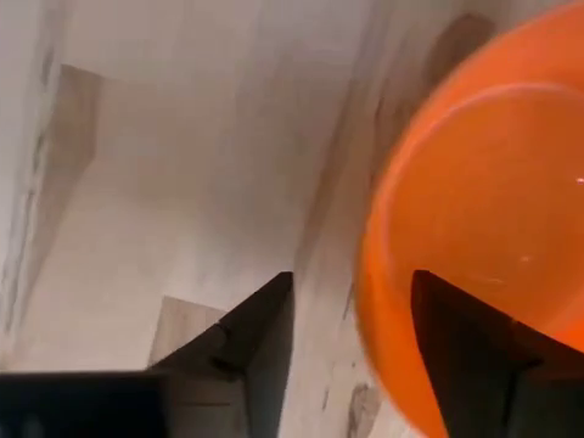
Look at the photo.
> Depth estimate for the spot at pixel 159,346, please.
14.4 cm
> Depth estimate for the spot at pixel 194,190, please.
13.0 cm
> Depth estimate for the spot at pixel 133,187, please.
13.0 cm
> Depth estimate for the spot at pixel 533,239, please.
12.4 cm
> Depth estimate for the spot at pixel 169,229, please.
13.3 cm
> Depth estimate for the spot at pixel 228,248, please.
13.6 cm
